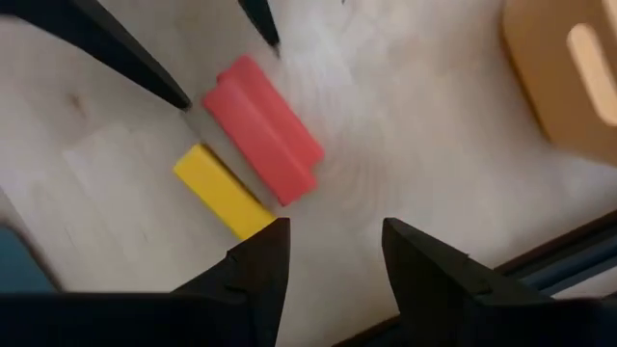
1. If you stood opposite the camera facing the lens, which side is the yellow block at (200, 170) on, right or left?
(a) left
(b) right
(b)
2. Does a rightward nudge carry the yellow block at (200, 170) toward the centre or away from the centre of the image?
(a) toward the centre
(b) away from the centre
(a)
